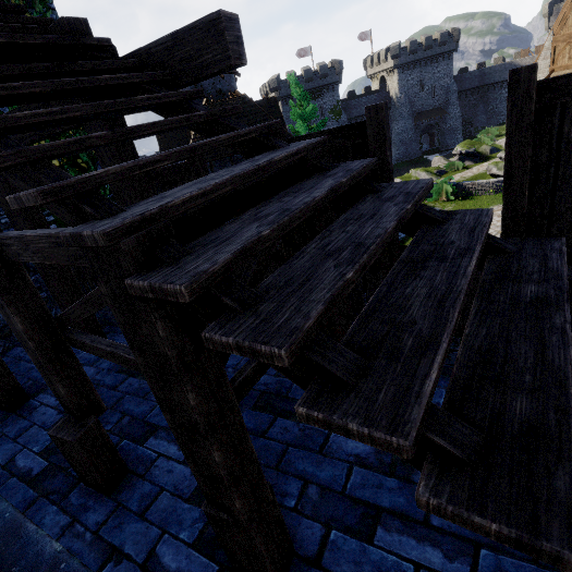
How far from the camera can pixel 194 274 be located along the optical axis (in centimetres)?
115

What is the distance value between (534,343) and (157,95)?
2.66m

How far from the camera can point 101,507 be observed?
3157 millimetres

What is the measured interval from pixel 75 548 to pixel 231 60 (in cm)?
437

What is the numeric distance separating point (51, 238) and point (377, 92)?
2921 inches

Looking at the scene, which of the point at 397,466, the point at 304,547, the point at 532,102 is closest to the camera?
the point at 532,102

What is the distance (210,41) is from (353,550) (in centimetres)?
408

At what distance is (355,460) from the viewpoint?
3.14 metres

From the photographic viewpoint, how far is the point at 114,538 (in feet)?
9.44

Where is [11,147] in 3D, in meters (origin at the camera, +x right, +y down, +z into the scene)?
(-1.36, -0.69, 1.64)

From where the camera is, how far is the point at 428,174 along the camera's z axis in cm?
3558

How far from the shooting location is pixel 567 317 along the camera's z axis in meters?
1.47

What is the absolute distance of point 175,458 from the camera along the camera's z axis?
3.53 metres

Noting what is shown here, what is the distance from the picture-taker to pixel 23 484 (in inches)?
141

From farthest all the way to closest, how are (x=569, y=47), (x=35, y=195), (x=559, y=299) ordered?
1. (x=569, y=47)
2. (x=559, y=299)
3. (x=35, y=195)

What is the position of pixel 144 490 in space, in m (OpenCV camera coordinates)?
(-1.36, 1.95, 3.24)

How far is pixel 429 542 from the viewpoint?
249 cm

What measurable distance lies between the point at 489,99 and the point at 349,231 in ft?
256

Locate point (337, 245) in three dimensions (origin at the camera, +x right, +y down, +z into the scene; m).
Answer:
(0.22, -0.18, 1.58)

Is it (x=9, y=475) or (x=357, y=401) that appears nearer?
(x=357, y=401)

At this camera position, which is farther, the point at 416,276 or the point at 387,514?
the point at 387,514

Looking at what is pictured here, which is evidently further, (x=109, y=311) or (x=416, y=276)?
(x=109, y=311)

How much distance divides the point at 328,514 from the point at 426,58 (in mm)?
70993
